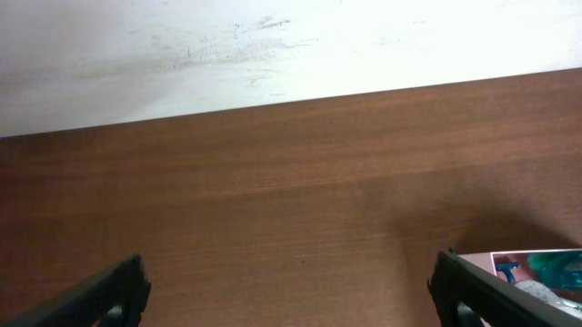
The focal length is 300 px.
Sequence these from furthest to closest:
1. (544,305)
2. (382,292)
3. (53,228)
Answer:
(53,228)
(382,292)
(544,305)

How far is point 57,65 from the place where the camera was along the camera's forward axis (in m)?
0.37

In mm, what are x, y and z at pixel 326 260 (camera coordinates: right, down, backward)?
(49, 134, -411)

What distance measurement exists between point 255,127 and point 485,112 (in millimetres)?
379

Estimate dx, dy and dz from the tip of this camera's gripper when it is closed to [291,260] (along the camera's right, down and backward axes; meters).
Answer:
(0.000, 0.101, -0.318)

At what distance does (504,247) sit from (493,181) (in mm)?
97

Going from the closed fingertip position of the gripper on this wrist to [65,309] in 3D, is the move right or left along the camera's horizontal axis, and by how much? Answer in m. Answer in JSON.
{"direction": "left", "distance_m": 0.048}

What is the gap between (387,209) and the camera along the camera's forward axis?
1.419 ft

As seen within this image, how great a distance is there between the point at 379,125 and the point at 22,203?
1.907 feet

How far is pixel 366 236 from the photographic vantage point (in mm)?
420

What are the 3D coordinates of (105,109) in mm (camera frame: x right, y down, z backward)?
(-295, -87, -464)

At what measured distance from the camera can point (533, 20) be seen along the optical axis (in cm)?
38.7

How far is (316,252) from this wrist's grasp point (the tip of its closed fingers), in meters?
0.34

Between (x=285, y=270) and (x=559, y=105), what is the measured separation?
0.52 m

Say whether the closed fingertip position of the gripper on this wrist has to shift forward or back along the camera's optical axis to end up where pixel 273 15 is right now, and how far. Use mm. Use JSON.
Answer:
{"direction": "forward", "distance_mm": 242}

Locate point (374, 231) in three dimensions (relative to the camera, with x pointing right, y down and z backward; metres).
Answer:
(0.118, 0.096, -0.422)

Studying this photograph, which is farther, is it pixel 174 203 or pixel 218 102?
pixel 218 102

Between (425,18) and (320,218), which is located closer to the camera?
(425,18)

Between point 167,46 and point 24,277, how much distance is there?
1.280 ft

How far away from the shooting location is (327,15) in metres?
0.35

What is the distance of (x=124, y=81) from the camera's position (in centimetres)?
40.9

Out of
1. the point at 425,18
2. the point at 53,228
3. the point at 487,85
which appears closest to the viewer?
the point at 425,18

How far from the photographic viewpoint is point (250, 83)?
0.45 metres

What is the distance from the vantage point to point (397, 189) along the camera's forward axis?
0.44 metres

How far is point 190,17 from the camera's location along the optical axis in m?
0.33

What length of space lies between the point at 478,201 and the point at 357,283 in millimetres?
217

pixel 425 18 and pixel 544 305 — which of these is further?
pixel 425 18
